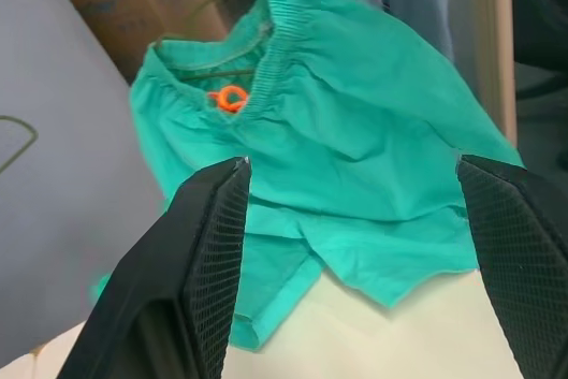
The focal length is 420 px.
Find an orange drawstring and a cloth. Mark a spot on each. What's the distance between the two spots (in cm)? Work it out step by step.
Orange drawstring: at (221, 98), depth ≈ 38.1 cm
Cloth: at (358, 119), depth ≈ 36.1 cm
Difference in the image plane ≈ 12.3 cm
Depth difference = 38.1 − 36.1 = 2.0 cm
Straight-line distance = √(difference in the image plane² + depth difference²) = √(12.3² + 2.0²) = 12.5 cm
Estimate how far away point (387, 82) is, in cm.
34.0
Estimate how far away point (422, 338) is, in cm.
30.4
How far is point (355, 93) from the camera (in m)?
0.35
